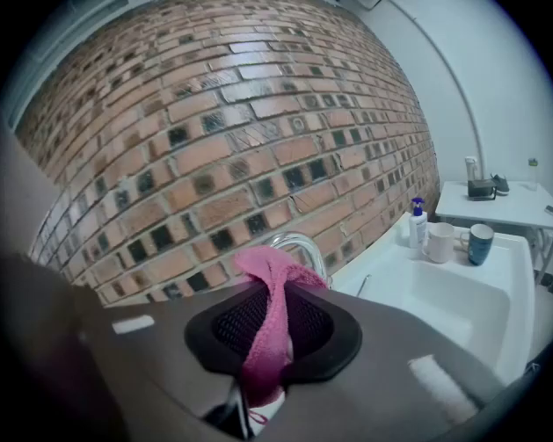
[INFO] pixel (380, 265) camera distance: 33.9 centimetres.
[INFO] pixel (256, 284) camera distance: 9.6 centimetres.
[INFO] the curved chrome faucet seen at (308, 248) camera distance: 22.8 centimetres.
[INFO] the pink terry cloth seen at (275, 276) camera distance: 10.1 centimetres.
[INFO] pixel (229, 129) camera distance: 23.3 centimetres.
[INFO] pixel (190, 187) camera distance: 22.8 centimetres.
